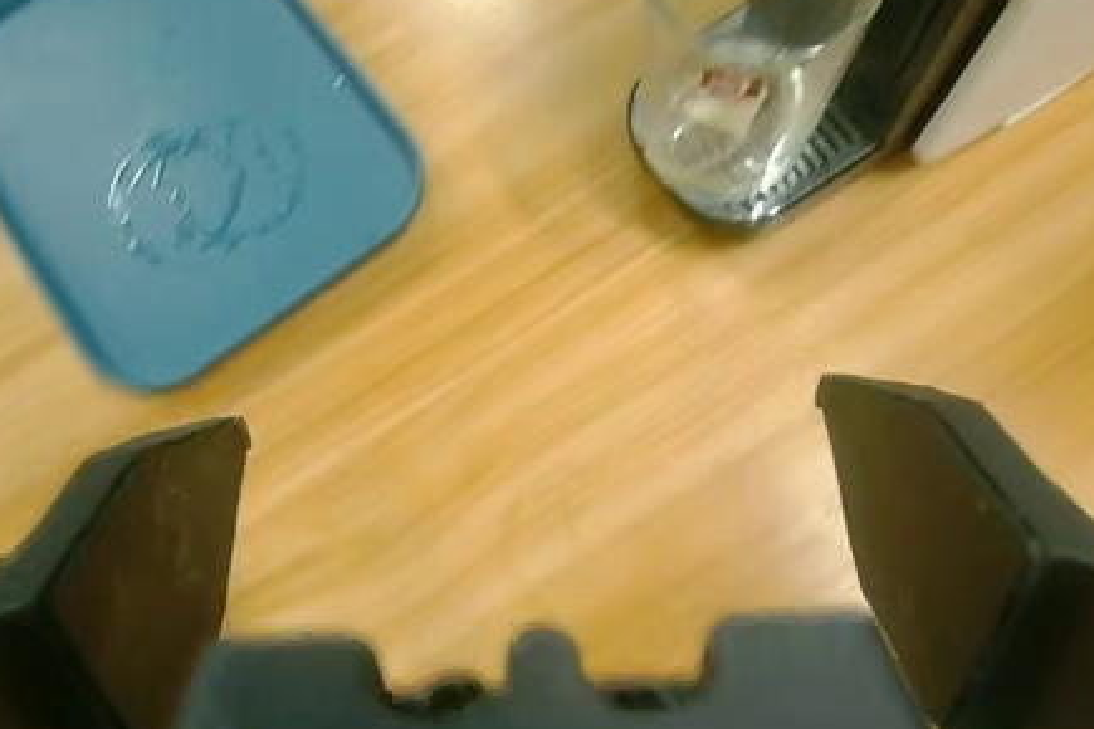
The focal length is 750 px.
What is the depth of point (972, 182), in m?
0.310
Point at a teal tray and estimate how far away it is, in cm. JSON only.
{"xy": [162, 124], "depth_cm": 34.2}
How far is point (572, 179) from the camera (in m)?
0.325
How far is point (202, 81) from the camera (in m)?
0.344
